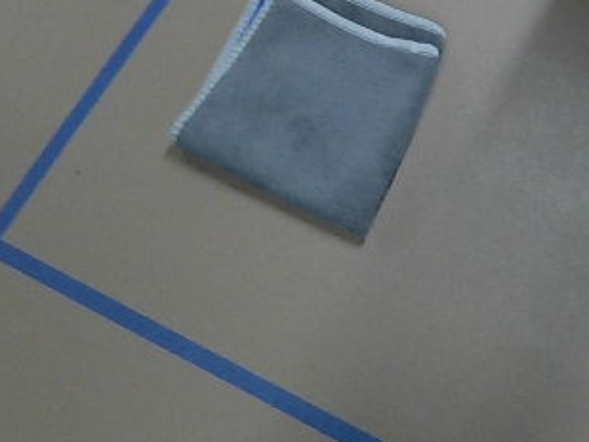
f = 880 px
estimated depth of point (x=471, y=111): 498 millimeters
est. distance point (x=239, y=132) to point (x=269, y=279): 84 millimeters
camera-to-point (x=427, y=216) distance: 482 millimeters
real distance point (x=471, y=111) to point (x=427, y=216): 69 millimeters
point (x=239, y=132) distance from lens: 498 millimeters
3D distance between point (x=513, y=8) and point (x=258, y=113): 168 millimeters
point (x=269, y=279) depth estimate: 482 millimeters
